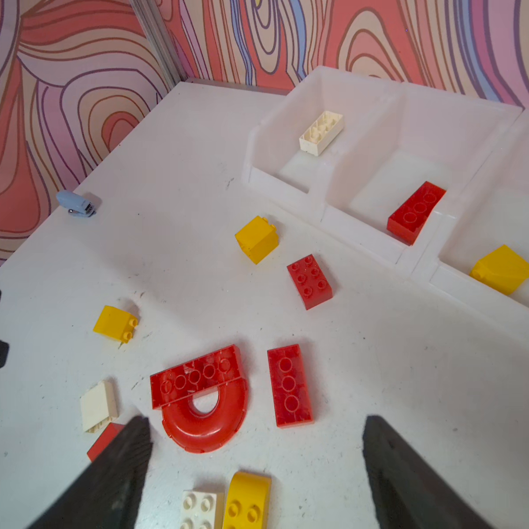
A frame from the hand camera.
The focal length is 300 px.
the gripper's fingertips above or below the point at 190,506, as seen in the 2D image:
above
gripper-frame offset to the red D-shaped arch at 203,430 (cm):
left by 5.0, down by 17.3, forward by 12.5
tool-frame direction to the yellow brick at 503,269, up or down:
down
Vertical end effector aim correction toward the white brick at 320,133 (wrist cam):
up
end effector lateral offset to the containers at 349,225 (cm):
right by 10.0
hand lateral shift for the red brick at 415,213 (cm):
right by 17.4
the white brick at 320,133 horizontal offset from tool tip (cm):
right by 9.4
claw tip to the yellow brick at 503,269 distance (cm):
27.7
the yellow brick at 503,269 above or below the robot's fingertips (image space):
above
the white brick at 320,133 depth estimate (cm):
43.4
